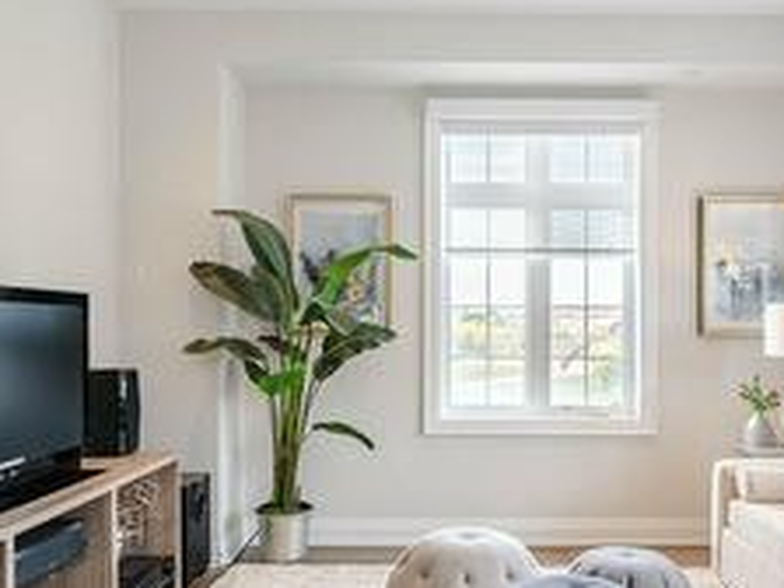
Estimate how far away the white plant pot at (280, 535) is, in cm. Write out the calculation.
Opposite edges: (283, 509), (283, 563)
Physical size ≈ 26.2 cm
Size in the image = 563 - 509 = 54 px
Focal length ≈ 860 px
Distance = focal length · physical size / size in the image = 860 · 26.2 / 54 = 417.3 cm
